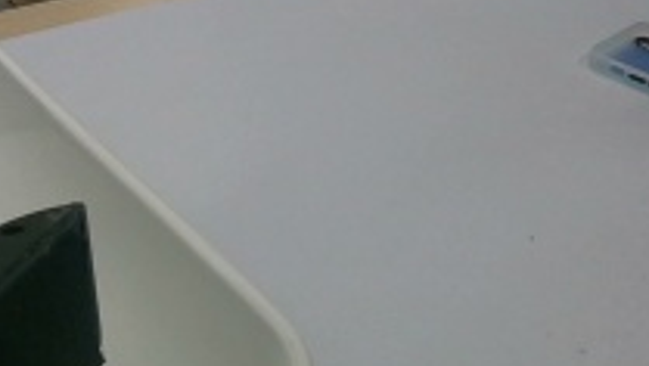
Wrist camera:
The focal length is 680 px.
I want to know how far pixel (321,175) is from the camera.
12 in
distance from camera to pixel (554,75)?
16 in
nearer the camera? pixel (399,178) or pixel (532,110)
pixel (399,178)
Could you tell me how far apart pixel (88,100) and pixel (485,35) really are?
10 in
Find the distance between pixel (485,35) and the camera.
18 in
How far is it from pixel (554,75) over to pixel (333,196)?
7 in
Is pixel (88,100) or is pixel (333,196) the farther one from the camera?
pixel (88,100)
